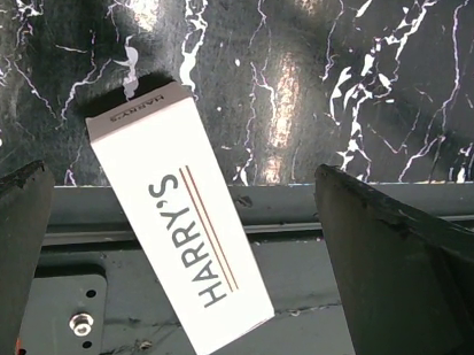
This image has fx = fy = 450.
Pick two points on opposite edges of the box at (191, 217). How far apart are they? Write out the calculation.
True size ≈ 5.6 cm
Edges: (139, 240), (230, 201)
Apparent size = √((230 - 139)² + (240 - 201)²) = 99 px
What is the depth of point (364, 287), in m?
0.11
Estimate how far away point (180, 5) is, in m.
0.25
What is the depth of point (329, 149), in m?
0.31
